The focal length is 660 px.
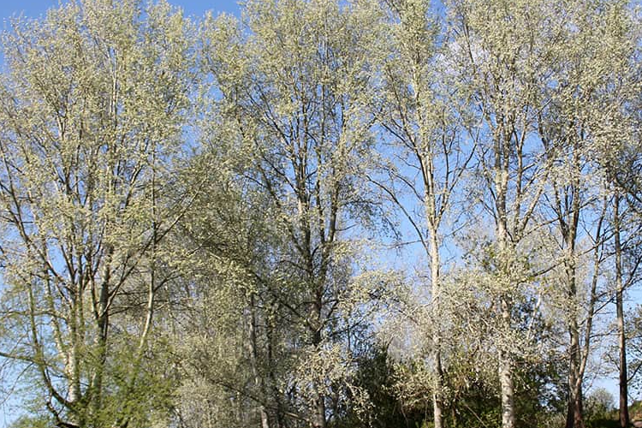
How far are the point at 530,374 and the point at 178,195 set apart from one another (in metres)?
12.4

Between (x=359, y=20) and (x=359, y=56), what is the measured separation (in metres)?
1.14

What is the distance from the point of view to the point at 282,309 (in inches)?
853

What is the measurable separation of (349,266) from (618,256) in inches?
351

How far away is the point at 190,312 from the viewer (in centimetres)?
2313

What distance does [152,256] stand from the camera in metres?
19.3

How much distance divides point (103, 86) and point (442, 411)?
1436 centimetres

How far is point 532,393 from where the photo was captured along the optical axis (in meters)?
20.6

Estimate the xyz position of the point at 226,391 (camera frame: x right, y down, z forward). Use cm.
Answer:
(-351, 662, 2452)

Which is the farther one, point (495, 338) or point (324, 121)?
point (324, 121)

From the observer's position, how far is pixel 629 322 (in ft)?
70.2

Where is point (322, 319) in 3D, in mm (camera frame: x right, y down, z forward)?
(47, 3304, 20498)

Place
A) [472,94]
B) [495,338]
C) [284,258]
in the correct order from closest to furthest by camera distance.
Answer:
1. [495,338]
2. [472,94]
3. [284,258]

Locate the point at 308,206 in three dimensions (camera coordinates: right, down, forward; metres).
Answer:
(-0.38, -0.22, 21.39)

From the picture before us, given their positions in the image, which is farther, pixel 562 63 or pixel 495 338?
pixel 562 63

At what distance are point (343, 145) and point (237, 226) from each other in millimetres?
4186

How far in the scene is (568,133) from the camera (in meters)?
18.9

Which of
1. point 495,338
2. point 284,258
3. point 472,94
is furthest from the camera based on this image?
point 284,258

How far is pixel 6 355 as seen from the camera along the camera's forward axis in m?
18.1

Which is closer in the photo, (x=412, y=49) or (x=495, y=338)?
(x=495, y=338)

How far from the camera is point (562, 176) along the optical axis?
17.8m

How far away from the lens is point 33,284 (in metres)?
19.0

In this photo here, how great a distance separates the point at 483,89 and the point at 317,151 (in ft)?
18.1
